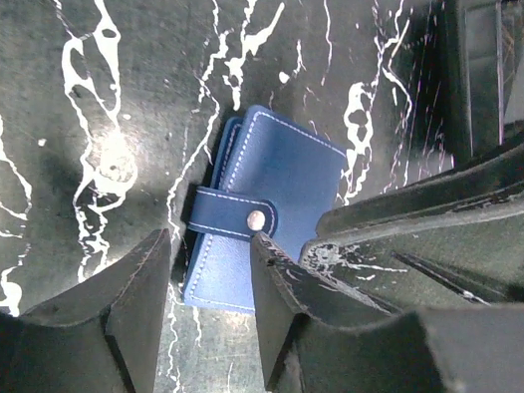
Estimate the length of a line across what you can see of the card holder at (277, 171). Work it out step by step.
Physical size ≈ 10.4 cm
Edge pixels: (216, 308), (297, 124)
Apparent size = √((297 − 216)² + (308 − 124)²) = 201 px
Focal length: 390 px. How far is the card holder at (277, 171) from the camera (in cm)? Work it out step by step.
Depth = focal length × physical size / apparent size = 390 × 10.4 / 201 = 20.2 cm
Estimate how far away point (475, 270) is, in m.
0.125
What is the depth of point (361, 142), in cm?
25.0
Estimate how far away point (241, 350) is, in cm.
23.0
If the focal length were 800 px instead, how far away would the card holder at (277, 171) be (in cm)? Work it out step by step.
Depth = focal length × physical size / apparent size = 800 × 10.4 / 201 = 41.4 cm
